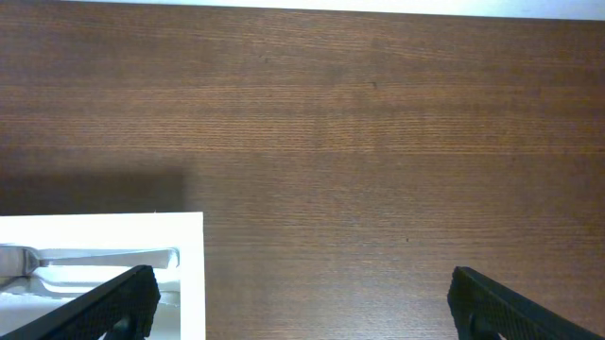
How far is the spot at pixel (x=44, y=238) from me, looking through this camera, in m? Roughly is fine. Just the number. 0.24
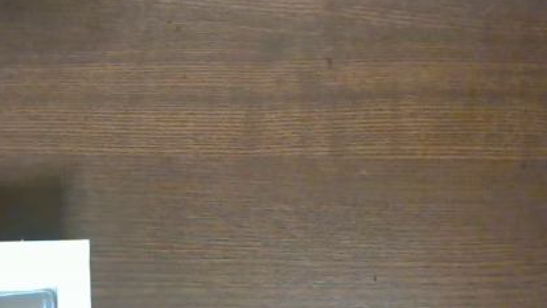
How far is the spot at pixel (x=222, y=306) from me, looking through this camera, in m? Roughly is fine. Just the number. 0.28
